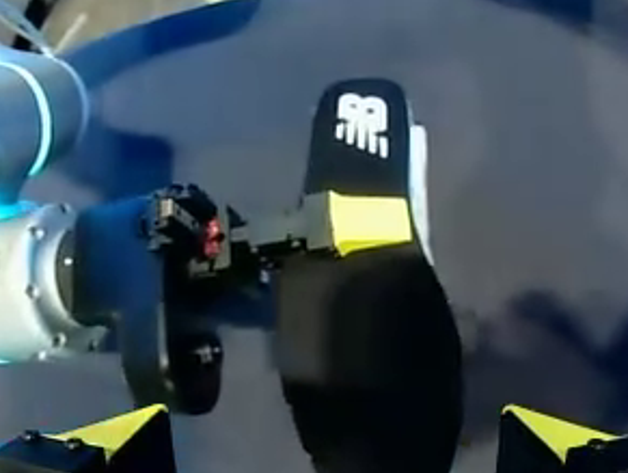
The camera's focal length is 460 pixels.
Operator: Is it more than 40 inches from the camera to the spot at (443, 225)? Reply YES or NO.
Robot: NO
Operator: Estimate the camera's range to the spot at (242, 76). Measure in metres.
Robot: The spot at (242, 76) sits about 0.531 metres away.
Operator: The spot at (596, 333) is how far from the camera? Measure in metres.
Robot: It's about 0.372 metres away.
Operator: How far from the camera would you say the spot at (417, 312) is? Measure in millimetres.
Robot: Its depth is about 206 millimetres.
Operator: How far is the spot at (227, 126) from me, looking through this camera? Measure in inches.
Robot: That's 20.6 inches.
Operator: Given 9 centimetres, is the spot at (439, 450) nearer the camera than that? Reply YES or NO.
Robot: NO
